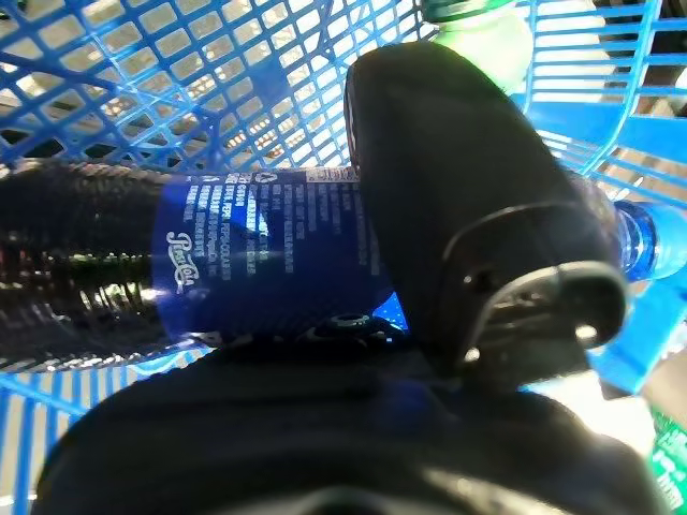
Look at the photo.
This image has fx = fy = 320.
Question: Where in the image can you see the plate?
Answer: The camera can't see the plate from here.

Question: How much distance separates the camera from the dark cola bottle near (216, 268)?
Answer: 7.8cm

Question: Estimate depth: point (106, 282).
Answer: 7.7cm

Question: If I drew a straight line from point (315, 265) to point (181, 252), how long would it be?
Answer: 3.2cm

